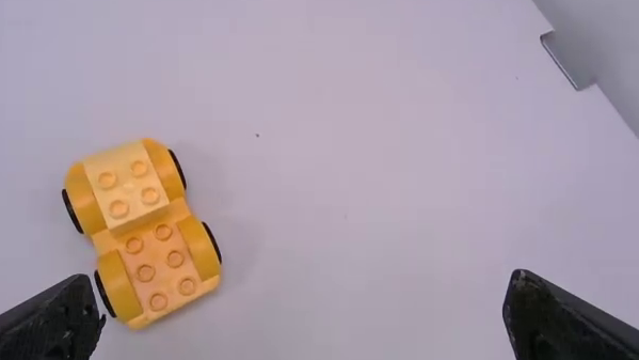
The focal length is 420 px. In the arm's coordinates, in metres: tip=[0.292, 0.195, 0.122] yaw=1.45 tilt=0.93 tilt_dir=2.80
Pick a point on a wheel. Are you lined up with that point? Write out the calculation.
Wheel: pixel (66, 201)
Spot straight below the gripper: (226, 324)
Offset right in the picture ≈ -0.088 m
Offset up in the picture ≈ 0.057 m
Picture right, in the arm's axes = (cos(yaw), sin(yaw)) = (cos(1.45), sin(1.45)) = (0.121, 0.993)
Picture up, in the arm's axes = (-sin(yaw), cos(yaw)) = (-0.993, 0.121)
Move = offset right × picture right + offset up × picture up = -0.088 × (0.121, 0.993) + 0.057 × (-0.993, 0.121) = (-0.067, -0.080) m
Goal = tip + move = (0.292, 0.195) + (-0.067, -0.080) = (0.225, 0.115) m
Length of the move = √((-0.067)² + (-0.080)²) = 0.104 m
Lined up (within 0.02 m)? 0.104 ≥ 0.02, so no
